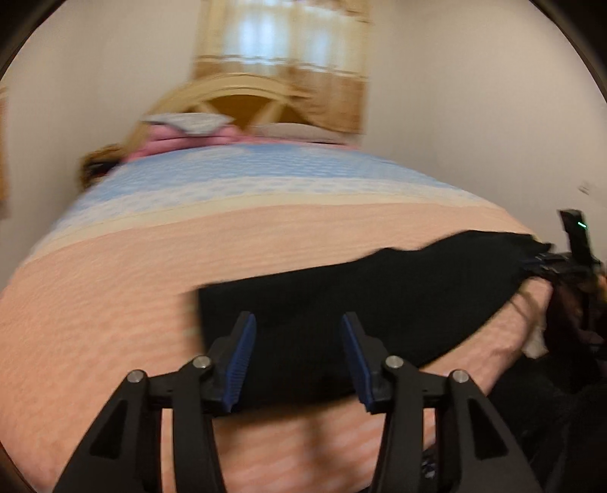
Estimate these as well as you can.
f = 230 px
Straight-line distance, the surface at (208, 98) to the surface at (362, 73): 142.2 centimeters.
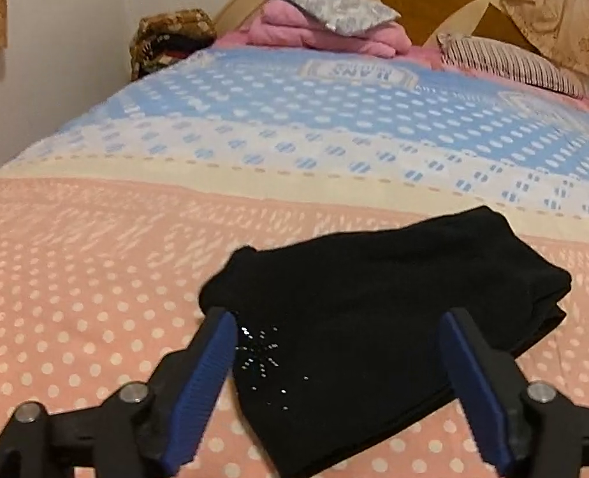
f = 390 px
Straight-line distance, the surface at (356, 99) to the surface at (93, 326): 67.6 centimeters.
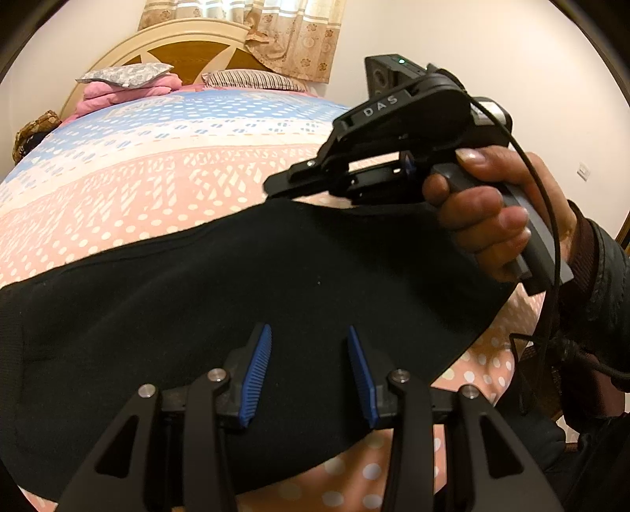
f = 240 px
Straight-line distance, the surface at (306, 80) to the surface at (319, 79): 12.9 centimeters.
